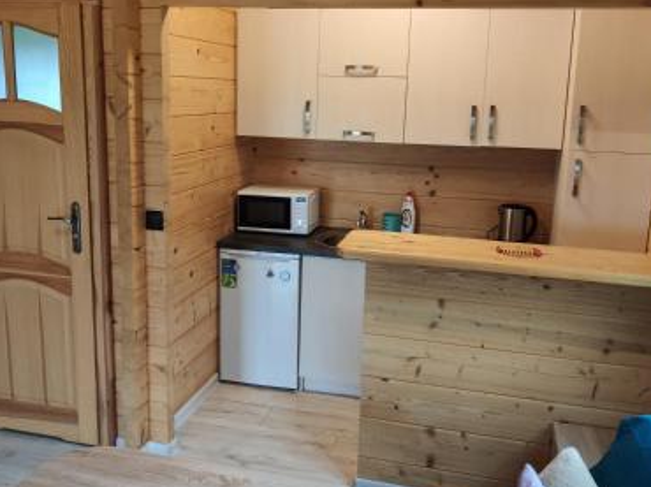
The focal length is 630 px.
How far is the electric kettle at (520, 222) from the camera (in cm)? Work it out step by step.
Edges: (497, 222), (538, 222)
Physical size ≈ 22.0 cm
Apparent size = 538 − 497 = 41 px
Distance = focal length × physical size / apparent size = 630 × 22.0 / 41 = 338.0 cm
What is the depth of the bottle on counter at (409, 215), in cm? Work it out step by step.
Edges: (409, 192), (408, 233)
Physical size ≈ 24.0 cm
Apparent size = √((409 − 408)² + (233 − 192)²) = 41 px
Distance = focal length × physical size / apparent size = 630 × 24.0 / 41 = 368.8 cm
